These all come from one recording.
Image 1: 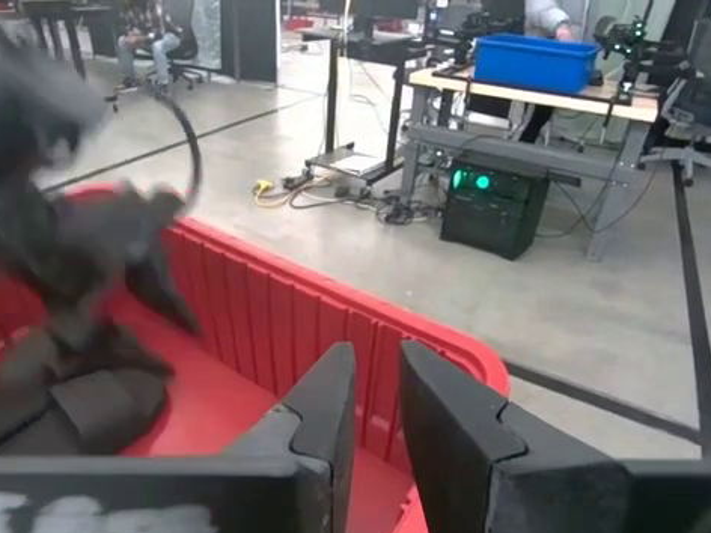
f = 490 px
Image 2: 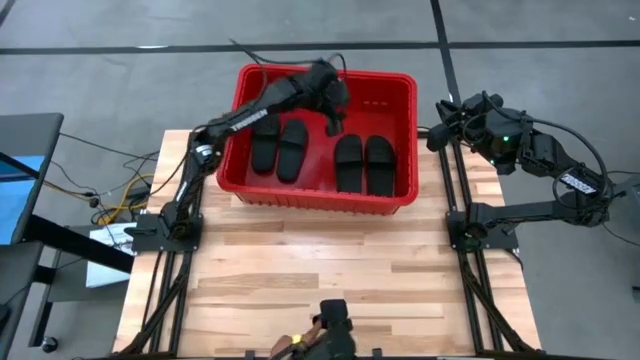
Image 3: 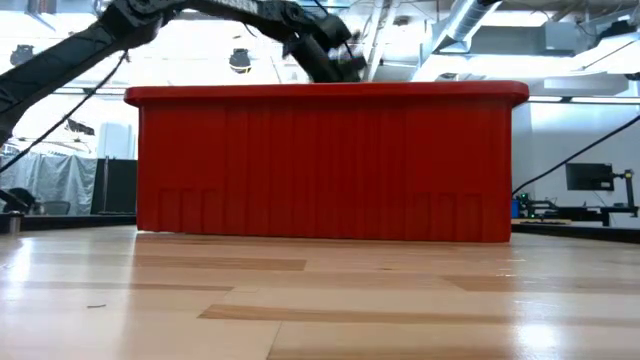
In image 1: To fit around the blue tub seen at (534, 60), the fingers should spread 0.29 m.
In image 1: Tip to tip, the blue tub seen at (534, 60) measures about 0.62 m.
